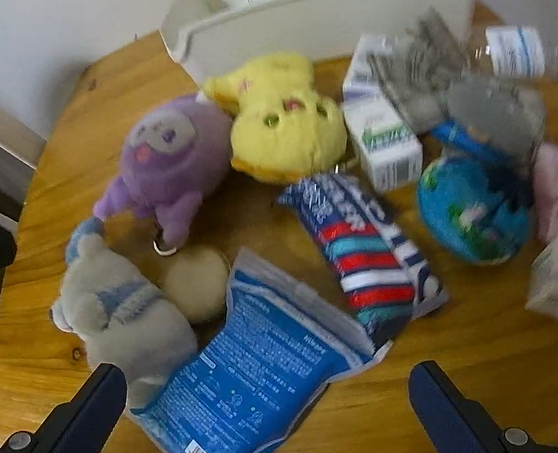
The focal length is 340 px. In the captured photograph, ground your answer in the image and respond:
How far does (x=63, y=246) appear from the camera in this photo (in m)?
0.302

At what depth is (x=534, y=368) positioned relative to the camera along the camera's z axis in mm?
145

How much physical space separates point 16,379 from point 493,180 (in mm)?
445

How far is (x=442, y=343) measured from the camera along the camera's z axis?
17.1 centimetres

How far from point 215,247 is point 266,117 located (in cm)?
10.0

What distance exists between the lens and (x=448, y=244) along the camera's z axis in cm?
17.4

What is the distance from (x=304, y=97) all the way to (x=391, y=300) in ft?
0.453

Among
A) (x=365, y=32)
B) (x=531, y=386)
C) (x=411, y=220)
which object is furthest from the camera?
(x=365, y=32)

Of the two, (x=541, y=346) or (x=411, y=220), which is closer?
(x=541, y=346)

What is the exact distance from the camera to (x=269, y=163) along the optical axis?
0.678ft

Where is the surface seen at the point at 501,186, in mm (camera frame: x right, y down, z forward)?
(135, -28, 173)

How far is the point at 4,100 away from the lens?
54.5cm

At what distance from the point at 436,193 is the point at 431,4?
0.207 meters

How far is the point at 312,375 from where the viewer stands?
15.2 cm

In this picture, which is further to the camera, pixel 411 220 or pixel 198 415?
pixel 411 220

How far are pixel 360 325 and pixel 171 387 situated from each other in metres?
0.106

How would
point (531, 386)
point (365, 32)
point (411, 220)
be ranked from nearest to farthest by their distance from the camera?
point (531, 386) → point (411, 220) → point (365, 32)

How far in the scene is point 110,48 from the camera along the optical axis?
0.520 metres

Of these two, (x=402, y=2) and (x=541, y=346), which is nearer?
(x=541, y=346)

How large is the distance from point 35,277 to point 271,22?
1.153 feet

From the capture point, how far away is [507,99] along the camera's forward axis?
0.188 m

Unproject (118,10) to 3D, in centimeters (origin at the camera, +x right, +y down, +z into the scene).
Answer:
(-27.3, -38.9, 45.6)

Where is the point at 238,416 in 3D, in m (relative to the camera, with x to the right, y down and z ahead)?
(-0.020, 0.091, 0.143)
